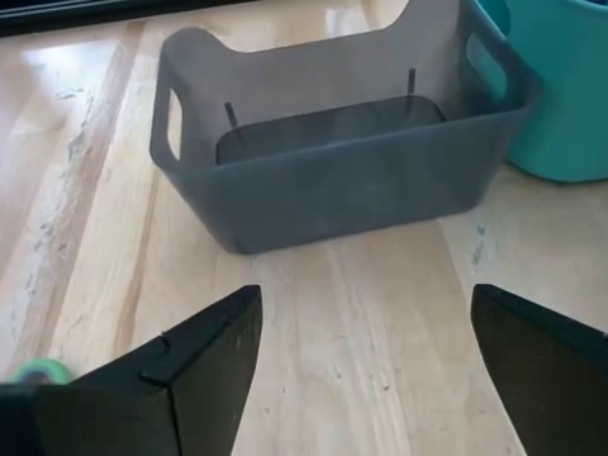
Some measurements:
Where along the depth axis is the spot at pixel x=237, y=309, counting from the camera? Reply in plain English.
From the viewpoint of this photo, the spot at pixel x=237, y=309 is 8.7 cm away.
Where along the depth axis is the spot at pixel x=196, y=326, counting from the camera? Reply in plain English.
From the viewpoint of this photo, the spot at pixel x=196, y=326 is 7.9 cm away.
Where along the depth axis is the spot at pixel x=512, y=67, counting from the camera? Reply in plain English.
From the viewpoint of this photo, the spot at pixel x=512, y=67 is 21.2 cm away.
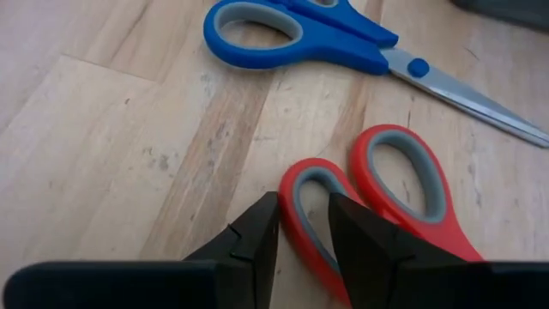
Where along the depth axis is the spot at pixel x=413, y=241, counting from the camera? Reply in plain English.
From the viewpoint of this photo, the spot at pixel x=413, y=241 is 6.5 cm away.
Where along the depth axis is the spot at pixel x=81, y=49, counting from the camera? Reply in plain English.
From the viewpoint of this photo, the spot at pixel x=81, y=49 is 10.8 cm away.
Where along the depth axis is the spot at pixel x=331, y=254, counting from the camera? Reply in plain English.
From the viewpoint of this photo, the spot at pixel x=331, y=254 is 10.2 cm away.
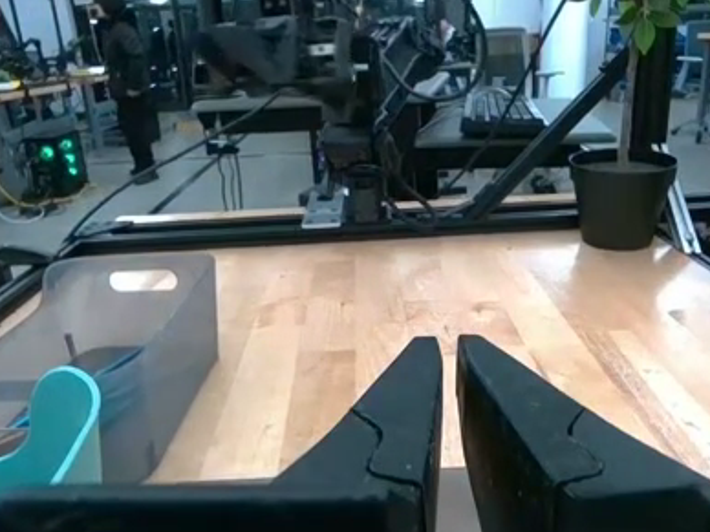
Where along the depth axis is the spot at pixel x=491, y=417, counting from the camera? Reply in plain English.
From the viewpoint of this photo, the spot at pixel x=491, y=417 is 8.2 cm away.
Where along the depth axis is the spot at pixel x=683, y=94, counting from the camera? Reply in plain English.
From the viewpoint of this photo, the spot at pixel x=683, y=94 is 542.4 cm away.
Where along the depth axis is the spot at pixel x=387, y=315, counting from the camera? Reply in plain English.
From the viewpoint of this photo, the spot at pixel x=387, y=315 is 55.2 cm away.
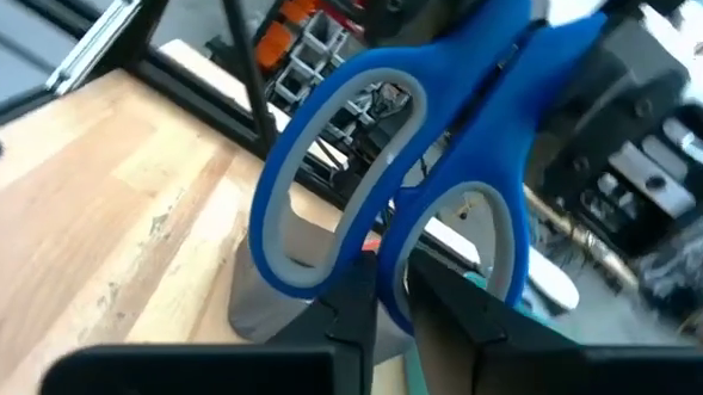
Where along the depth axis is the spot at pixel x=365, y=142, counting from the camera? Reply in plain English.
From the viewpoint of this photo, the spot at pixel x=365, y=142 is 55.1 cm away.
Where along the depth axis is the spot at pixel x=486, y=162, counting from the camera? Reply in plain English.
From the viewpoint of this photo, the spot at pixel x=486, y=162 is 10.5 cm away.
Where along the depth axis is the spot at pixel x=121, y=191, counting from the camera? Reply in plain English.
From the viewpoint of this photo, the spot at pixel x=121, y=191 is 37.3 cm away.
